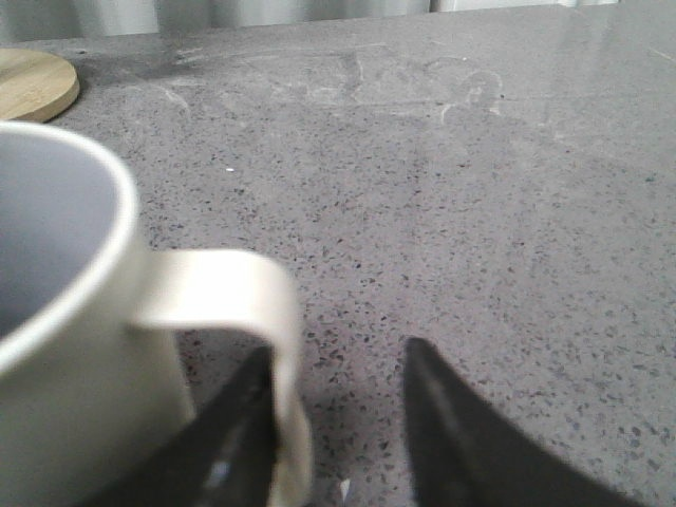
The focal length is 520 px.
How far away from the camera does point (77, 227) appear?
0.333ft

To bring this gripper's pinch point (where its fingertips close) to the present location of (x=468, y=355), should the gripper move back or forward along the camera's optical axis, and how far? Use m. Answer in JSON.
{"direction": "forward", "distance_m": 0.049}

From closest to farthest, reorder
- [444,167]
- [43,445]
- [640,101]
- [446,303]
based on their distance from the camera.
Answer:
[43,445]
[446,303]
[444,167]
[640,101]

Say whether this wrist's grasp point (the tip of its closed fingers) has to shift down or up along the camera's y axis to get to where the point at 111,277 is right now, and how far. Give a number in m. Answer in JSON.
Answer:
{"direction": "up", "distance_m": 0.027}

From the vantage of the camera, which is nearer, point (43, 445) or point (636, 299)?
point (43, 445)

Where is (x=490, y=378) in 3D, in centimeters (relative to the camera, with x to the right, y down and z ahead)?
(4.5, 4.1, 15.9)

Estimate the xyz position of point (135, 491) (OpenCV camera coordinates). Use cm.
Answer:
(-2.5, 3.1, 6.4)

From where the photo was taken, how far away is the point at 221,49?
0.41 metres

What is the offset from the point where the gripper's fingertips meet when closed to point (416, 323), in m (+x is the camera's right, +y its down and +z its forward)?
(0.025, -0.004, 0.060)

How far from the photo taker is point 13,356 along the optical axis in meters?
0.06

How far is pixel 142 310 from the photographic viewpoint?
0.255 ft

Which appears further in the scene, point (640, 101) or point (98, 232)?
point (640, 101)

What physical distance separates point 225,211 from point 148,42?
26.0 cm

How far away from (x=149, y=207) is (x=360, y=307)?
0.11 metres

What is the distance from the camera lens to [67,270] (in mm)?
109

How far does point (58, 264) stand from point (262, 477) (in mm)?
61

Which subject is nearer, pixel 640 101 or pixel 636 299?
pixel 636 299

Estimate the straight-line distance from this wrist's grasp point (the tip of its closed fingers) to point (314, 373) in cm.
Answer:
4.5

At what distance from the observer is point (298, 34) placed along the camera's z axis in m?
0.44

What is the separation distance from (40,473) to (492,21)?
0.49 metres

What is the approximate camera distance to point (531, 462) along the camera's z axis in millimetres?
68

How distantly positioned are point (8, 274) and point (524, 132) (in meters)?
0.26

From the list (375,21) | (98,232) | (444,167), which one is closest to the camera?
(98,232)

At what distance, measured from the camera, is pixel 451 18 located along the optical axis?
0.47 m

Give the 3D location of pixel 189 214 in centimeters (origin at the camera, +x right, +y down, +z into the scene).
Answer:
(-6.8, -1.2, 23.0)

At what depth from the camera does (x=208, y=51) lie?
40.6cm
